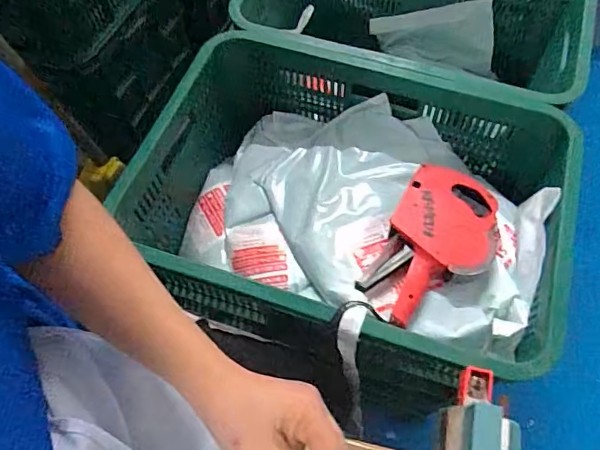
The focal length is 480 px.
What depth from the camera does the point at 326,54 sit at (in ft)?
2.179

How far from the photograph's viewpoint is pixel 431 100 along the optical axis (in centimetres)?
66.2

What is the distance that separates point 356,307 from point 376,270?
12.8cm

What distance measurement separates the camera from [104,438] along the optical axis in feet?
1.206

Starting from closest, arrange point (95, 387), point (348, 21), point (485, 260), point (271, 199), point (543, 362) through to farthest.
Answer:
point (95, 387), point (543, 362), point (485, 260), point (271, 199), point (348, 21)

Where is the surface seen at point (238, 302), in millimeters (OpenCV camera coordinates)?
(-77, 98, 610)

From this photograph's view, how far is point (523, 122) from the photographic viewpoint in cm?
63.8

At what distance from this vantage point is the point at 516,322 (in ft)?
1.810

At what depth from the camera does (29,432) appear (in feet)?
1.124

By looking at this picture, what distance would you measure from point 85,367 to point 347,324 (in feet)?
0.782

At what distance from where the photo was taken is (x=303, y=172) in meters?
0.716

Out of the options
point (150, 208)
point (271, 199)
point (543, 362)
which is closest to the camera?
point (543, 362)

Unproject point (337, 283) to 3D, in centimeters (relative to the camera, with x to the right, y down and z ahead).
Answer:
(4.8, 7.5, 60.1)

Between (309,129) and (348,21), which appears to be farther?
(348,21)

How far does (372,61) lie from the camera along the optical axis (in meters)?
0.647

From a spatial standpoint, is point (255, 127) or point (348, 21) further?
point (348, 21)

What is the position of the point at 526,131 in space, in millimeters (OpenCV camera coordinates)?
(317, -131, 648)

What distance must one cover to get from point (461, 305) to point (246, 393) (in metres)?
0.346

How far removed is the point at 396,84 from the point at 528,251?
28.5 centimetres

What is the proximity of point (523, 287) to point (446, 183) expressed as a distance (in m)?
0.166

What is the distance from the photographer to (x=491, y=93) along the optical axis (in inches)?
24.65

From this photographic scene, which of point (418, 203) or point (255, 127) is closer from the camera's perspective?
point (418, 203)

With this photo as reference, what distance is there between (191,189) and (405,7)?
0.603 m
